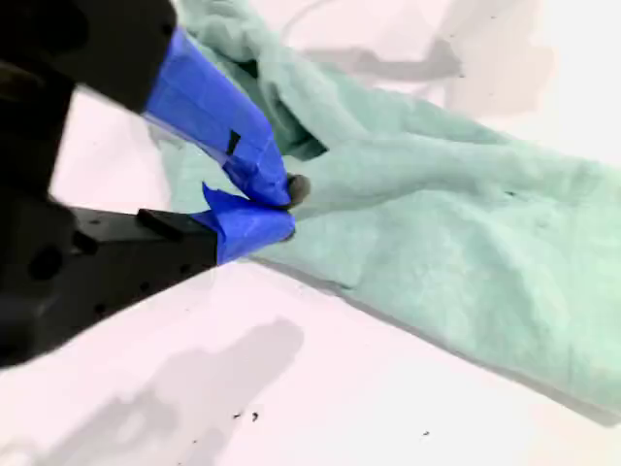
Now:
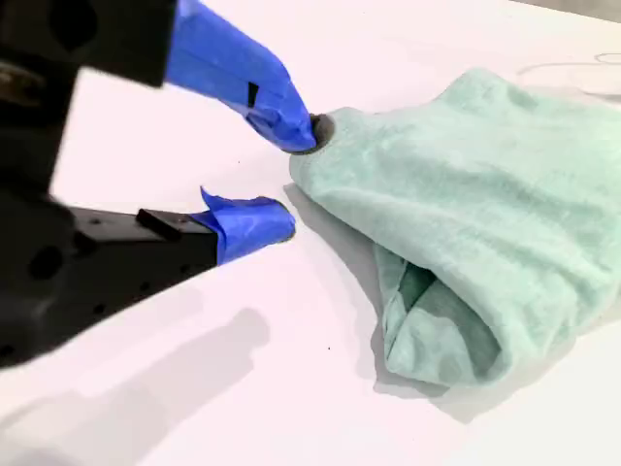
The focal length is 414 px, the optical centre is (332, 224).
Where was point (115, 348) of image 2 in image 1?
[40, 365]
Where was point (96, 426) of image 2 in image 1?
[44, 421]
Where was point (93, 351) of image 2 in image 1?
[25, 371]
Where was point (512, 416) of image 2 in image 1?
[317, 344]
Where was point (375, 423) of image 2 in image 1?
[228, 373]
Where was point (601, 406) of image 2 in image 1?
[374, 322]
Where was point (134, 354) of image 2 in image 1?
[54, 367]
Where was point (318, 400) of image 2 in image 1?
[190, 367]
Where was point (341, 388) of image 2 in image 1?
[206, 355]
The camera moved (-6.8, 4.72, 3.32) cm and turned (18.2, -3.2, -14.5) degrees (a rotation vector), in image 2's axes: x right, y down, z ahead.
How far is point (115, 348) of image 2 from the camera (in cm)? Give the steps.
Match in image 1: (40, 365)
Lens distortion: too large to triangulate
Estimated depth ≈ 13.4 cm
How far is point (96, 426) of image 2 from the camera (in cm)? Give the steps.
Match in image 1: (44, 421)
Lens distortion: too large to triangulate
Estimated depth ≈ 11.4 cm
